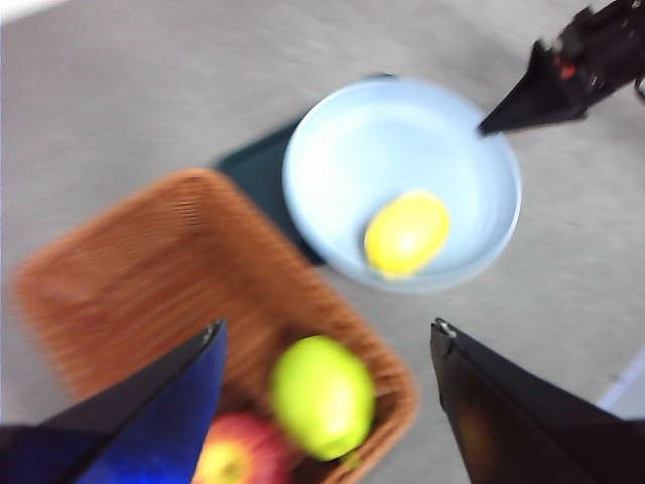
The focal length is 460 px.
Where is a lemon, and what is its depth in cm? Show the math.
Pixel: (406, 234)
Edges: (373, 267), (440, 200)
Apparent size = √((440 − 373)² + (267 − 200)²) = 95 px
Physical size ≈ 9.0 cm
Distance from the camera = focal length × physical size / apparent size = 460 × 9.0 / 95 = 43.6 cm
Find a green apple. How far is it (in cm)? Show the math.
Pixel: (324, 393)
Edges: (282, 354), (365, 438)
Apparent size = √((365 − 282)² + (438 − 354)²) = 118 px
Physical size ≈ 8.4 cm
Distance from the camera = focal length × physical size / apparent size = 460 × 8.4 / 118 = 32.7 cm
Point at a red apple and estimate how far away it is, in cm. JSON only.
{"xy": [245, 449], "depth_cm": 30.4}
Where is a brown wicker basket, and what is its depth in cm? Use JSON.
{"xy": [184, 256], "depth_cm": 44.4}
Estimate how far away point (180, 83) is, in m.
0.564
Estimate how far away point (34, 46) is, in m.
0.582
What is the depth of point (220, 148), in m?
0.518
